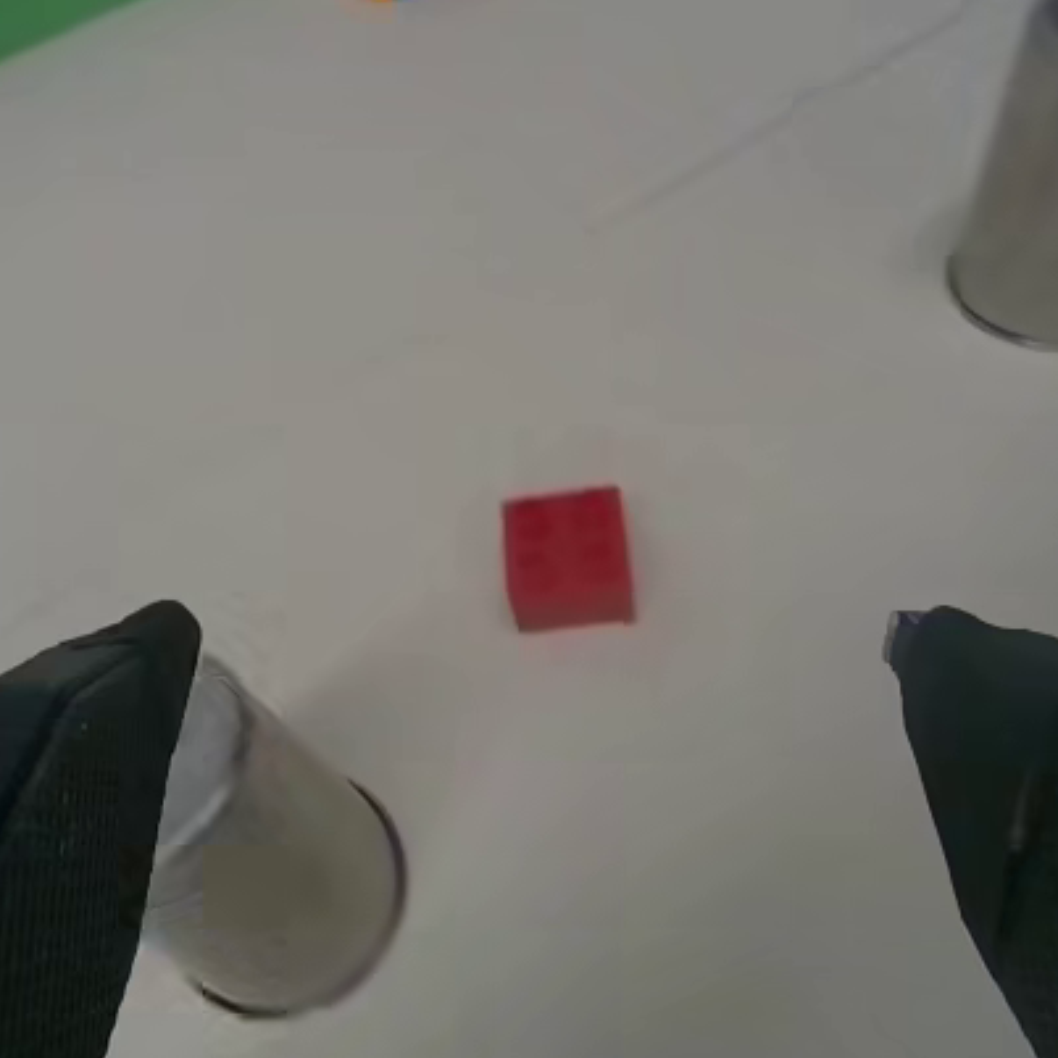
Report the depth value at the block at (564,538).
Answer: around 25.9 cm
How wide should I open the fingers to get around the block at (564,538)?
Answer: around 3.0 cm
